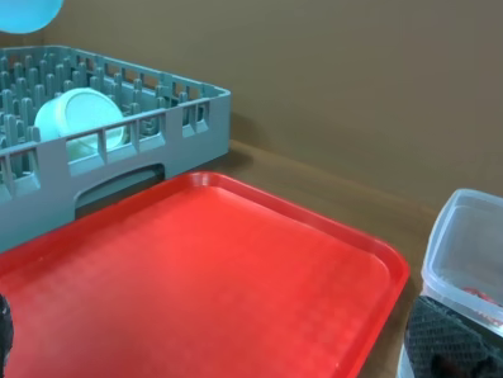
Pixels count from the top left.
Robot self-check: advance 400 mm in gripper direction; still short of the red tray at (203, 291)?
No
Quick one: lateral offset from the jaws to the red tray?
The off-center distance of the red tray from the gripper centerline is 7 mm to the left.
